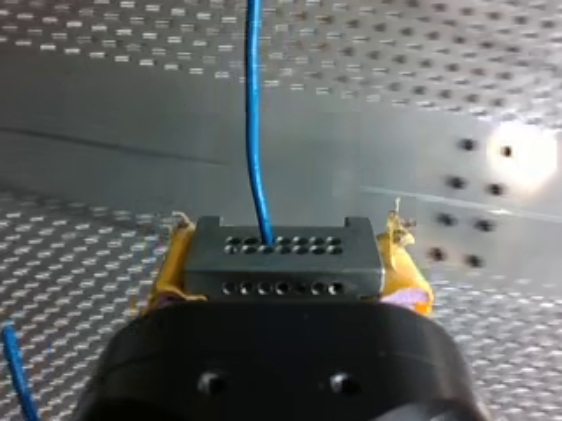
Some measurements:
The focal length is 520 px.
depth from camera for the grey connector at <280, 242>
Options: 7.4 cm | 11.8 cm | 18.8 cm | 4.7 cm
11.8 cm
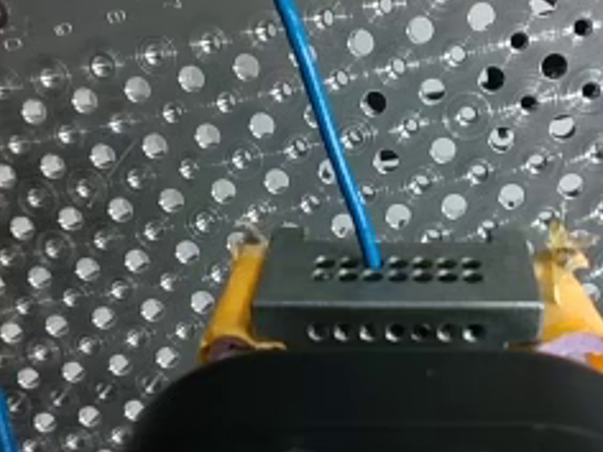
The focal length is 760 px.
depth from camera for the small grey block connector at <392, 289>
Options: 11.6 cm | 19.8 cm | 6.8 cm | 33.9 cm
11.6 cm
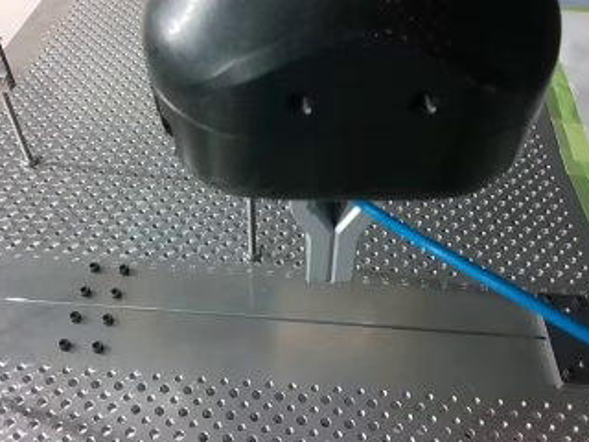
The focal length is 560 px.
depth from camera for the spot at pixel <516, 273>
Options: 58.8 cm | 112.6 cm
58.8 cm
